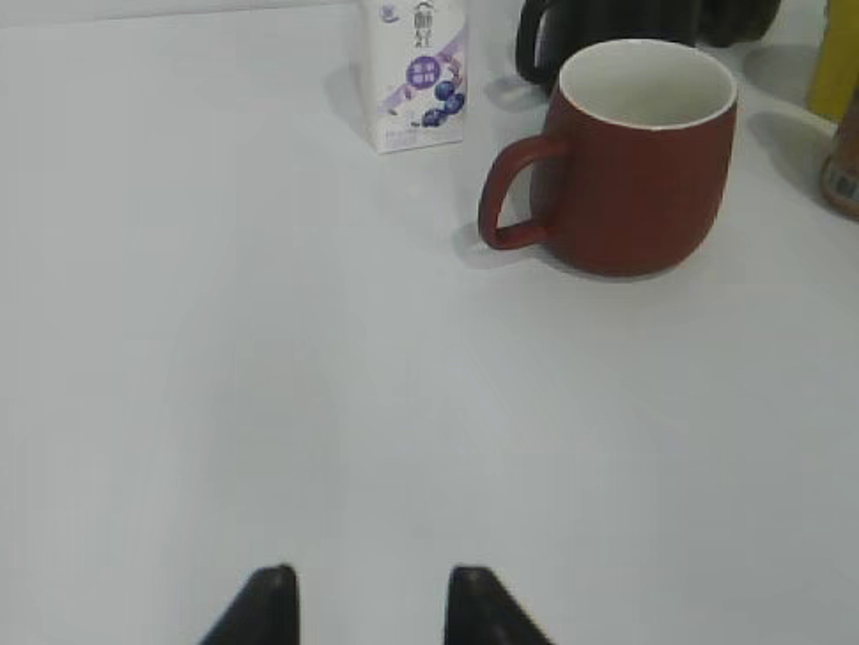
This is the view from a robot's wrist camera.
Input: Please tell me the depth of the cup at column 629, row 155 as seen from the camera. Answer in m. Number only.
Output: 0.376
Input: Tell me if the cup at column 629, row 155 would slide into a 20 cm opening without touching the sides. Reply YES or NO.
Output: YES
